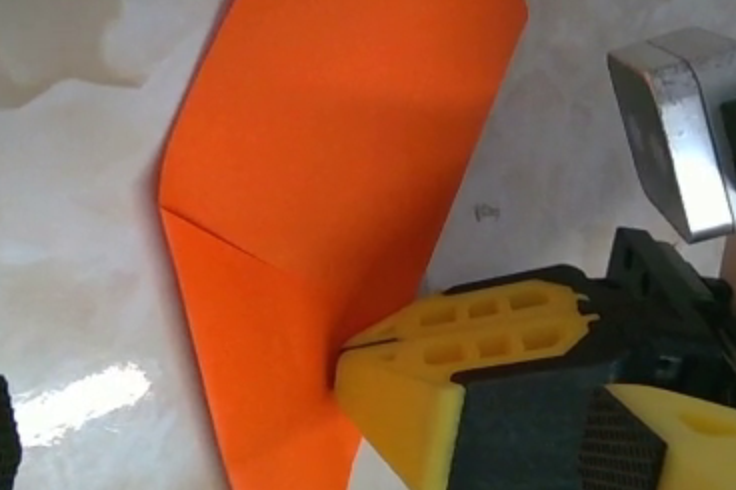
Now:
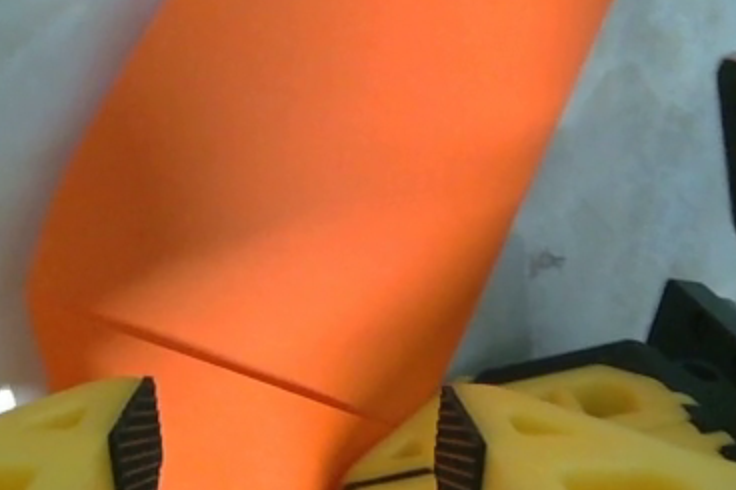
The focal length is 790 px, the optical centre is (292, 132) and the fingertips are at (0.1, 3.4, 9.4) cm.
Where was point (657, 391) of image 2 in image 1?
[565, 293]
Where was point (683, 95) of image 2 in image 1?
[583, 92]
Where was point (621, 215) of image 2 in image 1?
[540, 179]
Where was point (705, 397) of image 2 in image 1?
[598, 296]
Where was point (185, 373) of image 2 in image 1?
[247, 267]
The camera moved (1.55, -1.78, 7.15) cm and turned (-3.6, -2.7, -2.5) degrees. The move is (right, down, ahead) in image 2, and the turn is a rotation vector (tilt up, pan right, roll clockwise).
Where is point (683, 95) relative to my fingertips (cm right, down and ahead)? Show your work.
In image 1: (583, 92)
Lens distortion: small
With the camera's turn undone = (583, 92) rotated by (3.6, 2.7, 2.5) degrees = (630, 55)
Shift in x = 630 - 683 = -53 px
Pixels from centre = 630 - 292 = 338 px
Depth = (focal length * move right - pixels from centre * move ahead) / shift = (790 * 1.55 - 338 * 7.15) / (-53) = (1224.5 - 2416.7) / (-53) = -1192.2 / (-53) = 22.5 cm
Right of the camera = (x - centre x) * depth / focal length = (683 - 292) * 22.5 / 790 = 11.1 cm
Down from the camera = (y - centre y) * depth / focal length = (95 - 132) * 22.5 / 790 = -1.1 cm
From the fingertips = (right, down, depth) - fingertips = (11.1, -1.1, 22.5) - (0.1, 3.4, 9.4) = (11.0, -4.5, 13.1) cm
Between the fingers? no
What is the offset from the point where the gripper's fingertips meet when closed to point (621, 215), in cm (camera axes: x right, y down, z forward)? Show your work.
In image 1: (540, 179)
Lens distortion: small
With the camera's turn undone = (540, 179) rotated by (3.6, 2.7, 2.5) degrees = (580, 141)
Shift in y = 141 - 215 = -74 px
Pixels from centre = 141 - 132 = 9 px
Depth = (focal length * move down - pixels from centre * move ahead) / shift = (790 * (-1.78) - 9 * 7.15) / (-74) = (-1406.2 - 64.35) / (-74) = -1470.55 / (-74) = 19.9 cm
Right of the camera = (x - centre x) * depth / focal length = (621 - 292) * 19.9 / 790 = 8.3 cm
Down from the camera = (y - centre y) * depth / focal length = (215 - 132) * 19.9 / 790 = 2.1 cm
From the fingertips = (right, down, depth) - fingertips = (8.3, 2.1, 19.9) - (0.1, 3.4, 9.4) = (8.2, -1.3, 10.5) cm
Between the fingers? no
